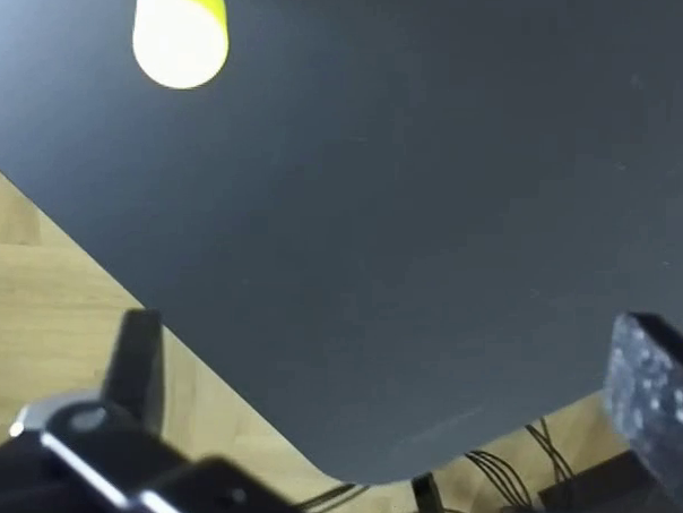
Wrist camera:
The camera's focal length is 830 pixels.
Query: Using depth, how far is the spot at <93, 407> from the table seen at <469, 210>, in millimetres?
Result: Approximately 370 mm.
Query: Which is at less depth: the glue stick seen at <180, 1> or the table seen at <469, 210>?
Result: The glue stick.
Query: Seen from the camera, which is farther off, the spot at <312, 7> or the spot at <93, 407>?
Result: The spot at <312, 7>.
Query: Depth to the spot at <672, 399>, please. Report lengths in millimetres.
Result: Approximately 147 mm.
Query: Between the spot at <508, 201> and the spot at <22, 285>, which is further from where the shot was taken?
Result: The spot at <22, 285>.
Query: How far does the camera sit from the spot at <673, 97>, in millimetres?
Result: Approximately 443 mm.
